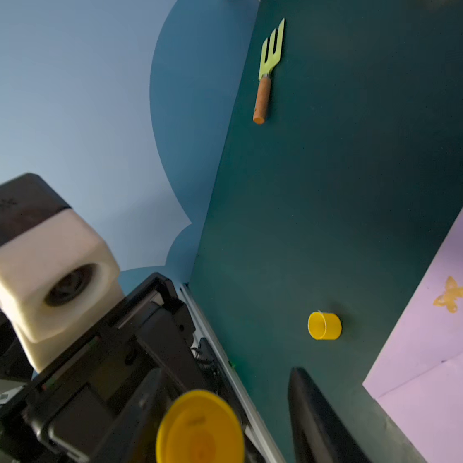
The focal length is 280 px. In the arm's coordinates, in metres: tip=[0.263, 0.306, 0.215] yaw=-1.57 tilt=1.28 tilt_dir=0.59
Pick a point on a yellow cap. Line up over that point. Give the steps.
Yellow cap: pixel (200, 433)
Spot straight below the gripper: (235, 389)
Gap right in the picture: about 0.007 m, after correcting for the viewing angle (in raw pixels, the point is left of the landing spot)
Gap up in the picture: about -0.009 m
Picture right, in the arm's axes = (cos(yaw), sin(yaw)) = (cos(-1.57), sin(-1.57)) = (0.001, -1.000)
Picture up, in the arm's axes = (-sin(yaw), cos(yaw)) = (1.000, 0.001)
Move = gap right * picture right + gap up * picture up = 0.007 * (0.001, -1.000) + (-0.009) * (1.000, 0.001) = (-0.009, -0.007) m
New position = tip + move = (0.263, 0.306) + (-0.009, -0.007) = (0.254, 0.299) m
Length of the move = sqrt((-0.009)^2 + (-0.007)^2) = 0.011 m
Lined up before the move (within 0.02 m)? 0.011 < 0.02, so yes
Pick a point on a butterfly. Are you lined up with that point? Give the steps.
Butterfly: pixel (454, 292)
Spot straight below the gripper: (235, 389)
Gap right in the picture: about -0.010 m, after correcting for the viewing angle (in raw pixels, the point is right of the landing spot)
Gap up in the picture: about 0.061 m
Picture right, in the arm's axes = (cos(yaw), sin(yaw)) = (cos(-1.57), sin(-1.57)) = (0.001, -1.000)
Picture up, in the arm's axes = (-sin(yaw), cos(yaw)) = (1.000, 0.001)
Move = gap right * picture right + gap up * picture up = -0.010 * (0.001, -1.000) + 0.061 * (1.000, 0.001) = (0.061, 0.010) m
New position = tip + move = (0.263, 0.306) + (0.061, 0.010) = (0.324, 0.316) m
Length of the move = sqrt(0.061^2 + 0.010^2) = 0.062 m
Lined up (within 0.02 m)? 0.062 >= 0.02, so no
